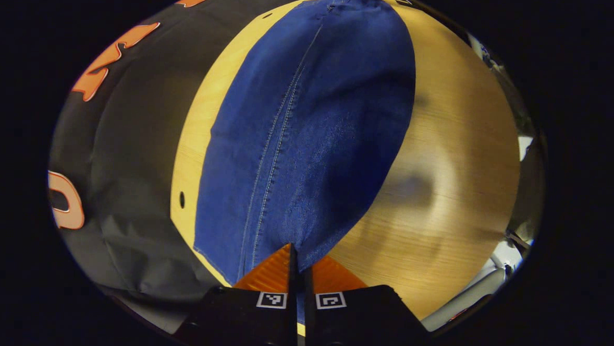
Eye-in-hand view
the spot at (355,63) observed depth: 0.137 meters
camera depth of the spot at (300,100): 0.175 meters
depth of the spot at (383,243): 0.125 meters
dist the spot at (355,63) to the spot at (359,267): 0.235 meters
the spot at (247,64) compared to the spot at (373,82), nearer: The spot at (373,82)
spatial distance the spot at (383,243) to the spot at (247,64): 0.377 meters
